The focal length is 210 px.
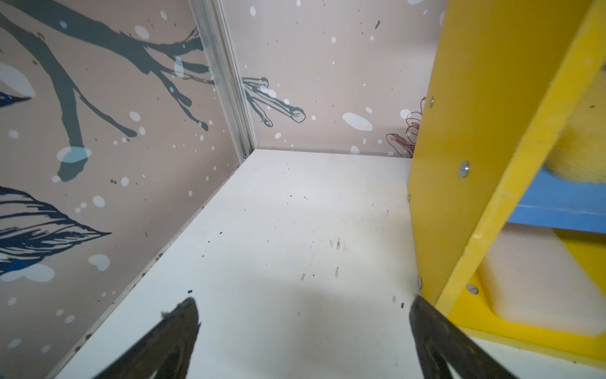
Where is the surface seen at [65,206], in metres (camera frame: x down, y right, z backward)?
(0.023, -0.277, -0.249)

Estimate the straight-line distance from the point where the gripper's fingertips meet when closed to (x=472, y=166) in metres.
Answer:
0.13

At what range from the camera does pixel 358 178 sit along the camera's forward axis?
1.239 feet

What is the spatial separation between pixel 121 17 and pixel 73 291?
333 mm

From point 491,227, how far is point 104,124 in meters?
0.41

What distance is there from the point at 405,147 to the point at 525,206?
358 mm

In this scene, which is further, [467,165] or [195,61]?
[195,61]

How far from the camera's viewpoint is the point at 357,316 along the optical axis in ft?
0.69

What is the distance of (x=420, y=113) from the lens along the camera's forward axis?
1.322 feet

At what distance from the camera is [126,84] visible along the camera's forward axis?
0.974 feet

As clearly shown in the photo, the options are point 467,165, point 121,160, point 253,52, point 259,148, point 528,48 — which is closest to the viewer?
point 528,48

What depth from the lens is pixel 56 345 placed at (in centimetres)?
25.1

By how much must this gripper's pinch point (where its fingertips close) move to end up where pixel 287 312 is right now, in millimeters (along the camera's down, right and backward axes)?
(73, -14, -127)

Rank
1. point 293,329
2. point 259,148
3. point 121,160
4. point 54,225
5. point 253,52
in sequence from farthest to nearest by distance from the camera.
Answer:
point 259,148
point 253,52
point 121,160
point 54,225
point 293,329

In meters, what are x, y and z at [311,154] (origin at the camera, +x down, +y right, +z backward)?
(-0.060, 0.021, -0.457)

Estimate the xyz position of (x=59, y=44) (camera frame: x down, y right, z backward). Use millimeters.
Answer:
(-144, -265, -233)

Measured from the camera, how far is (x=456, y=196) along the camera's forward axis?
152 mm

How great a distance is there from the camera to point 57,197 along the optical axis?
9.51 inches

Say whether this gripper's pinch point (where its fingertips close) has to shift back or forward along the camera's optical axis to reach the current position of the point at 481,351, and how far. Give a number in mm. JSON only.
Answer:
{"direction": "back", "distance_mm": 29}

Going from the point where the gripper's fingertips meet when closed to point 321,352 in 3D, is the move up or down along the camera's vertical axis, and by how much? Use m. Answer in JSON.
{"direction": "down", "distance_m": 0.091}

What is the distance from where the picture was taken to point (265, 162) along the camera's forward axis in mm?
458

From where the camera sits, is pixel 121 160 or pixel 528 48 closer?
pixel 528 48

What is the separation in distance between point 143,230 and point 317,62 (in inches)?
16.05

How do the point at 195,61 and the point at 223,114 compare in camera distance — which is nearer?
the point at 195,61

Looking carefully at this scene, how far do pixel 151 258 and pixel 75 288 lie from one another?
9.4 cm

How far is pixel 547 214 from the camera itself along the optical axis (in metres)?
0.11

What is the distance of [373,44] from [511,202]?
351 millimetres
